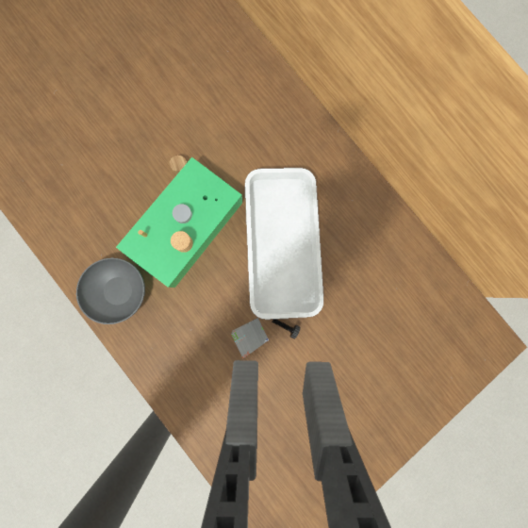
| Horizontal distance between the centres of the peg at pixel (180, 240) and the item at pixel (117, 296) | 14.4 cm |
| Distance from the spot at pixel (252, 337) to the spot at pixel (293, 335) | 7.1 cm |
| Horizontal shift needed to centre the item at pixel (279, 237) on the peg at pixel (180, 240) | 16.6 cm |
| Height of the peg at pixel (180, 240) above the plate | 2.6 cm |
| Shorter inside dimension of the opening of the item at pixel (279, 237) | 11.0 cm |
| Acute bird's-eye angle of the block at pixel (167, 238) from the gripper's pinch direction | 54° |
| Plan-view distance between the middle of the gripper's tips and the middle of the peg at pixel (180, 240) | 16.5 cm |
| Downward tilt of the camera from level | 83° |
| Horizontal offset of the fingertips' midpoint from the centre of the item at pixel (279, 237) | 13.1 cm |
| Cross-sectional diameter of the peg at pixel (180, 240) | 3.0 cm |
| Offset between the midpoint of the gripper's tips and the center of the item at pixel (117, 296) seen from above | 24.3 cm |
